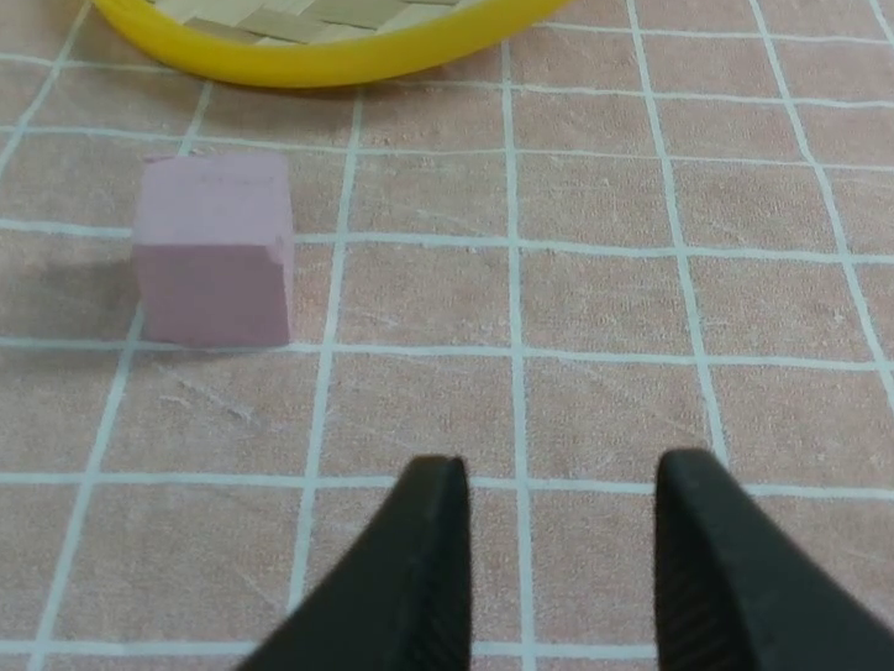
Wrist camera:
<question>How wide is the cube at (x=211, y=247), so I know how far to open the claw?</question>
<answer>35 mm.</answer>
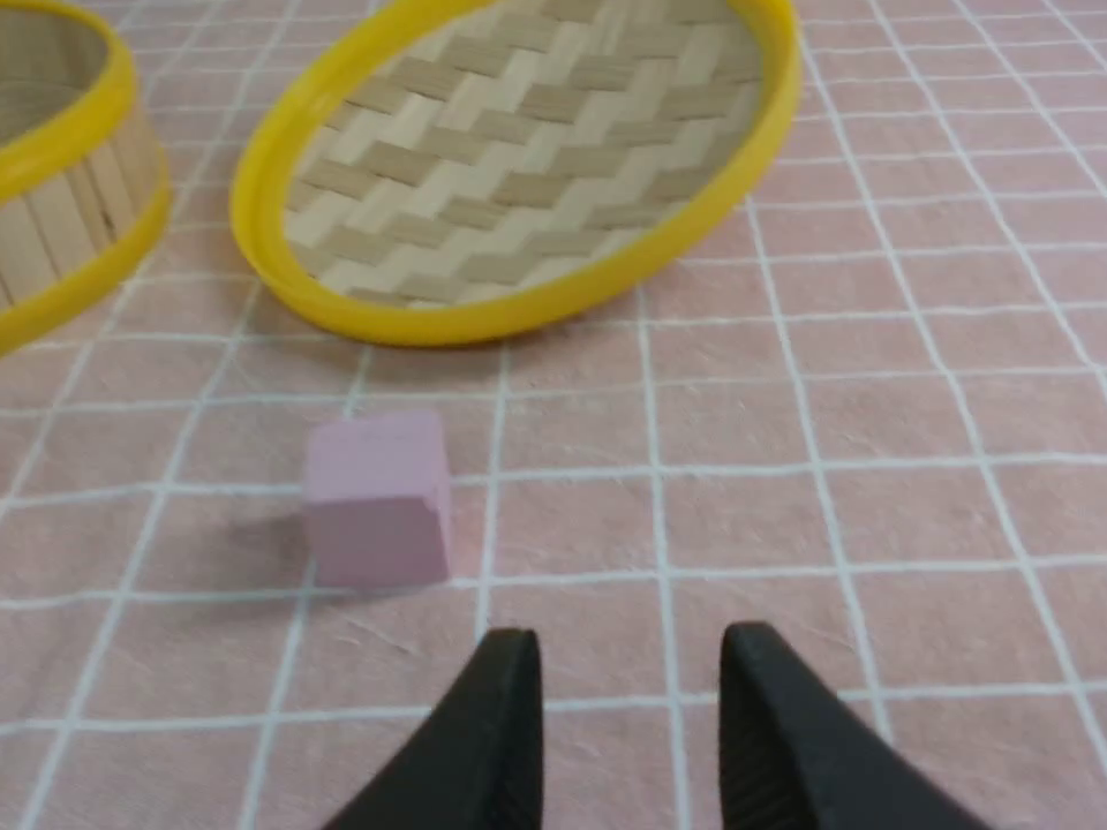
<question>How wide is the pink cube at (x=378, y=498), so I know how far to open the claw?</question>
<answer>34 mm.</answer>
